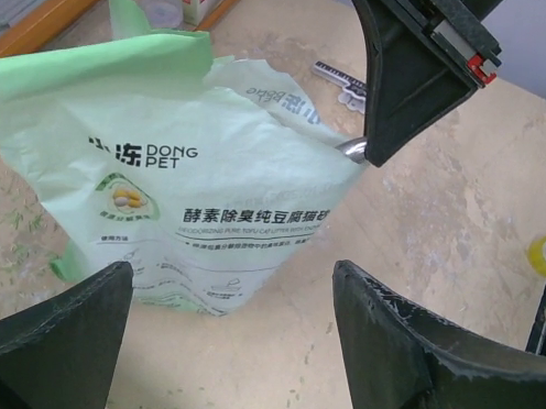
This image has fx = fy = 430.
depth of point (36, 386)
(Unit: metres) Round it. about 0.08 m
Let me know the depth of point (314, 203). (Unit: metres) Round it. about 0.30 m
If I'm looking through this camera, how far away is point (317, 64), in metres? Round it. about 0.59 m
Point (334, 121) is how far from the camera, in metres? Round it. about 0.56 m
Please estimate how far point (480, 333) lies from point (36, 386). (Unit: metres) Round it. about 0.48 m
